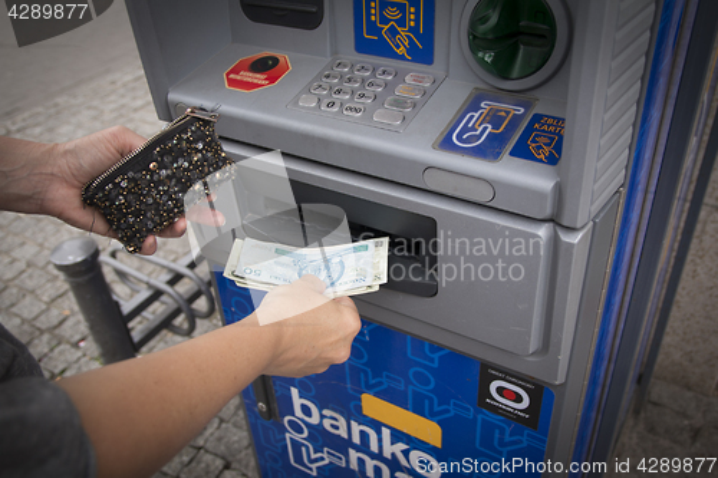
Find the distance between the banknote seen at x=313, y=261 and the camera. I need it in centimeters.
approximately 74.5 cm

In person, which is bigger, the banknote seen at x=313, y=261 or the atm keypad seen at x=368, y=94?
the banknote

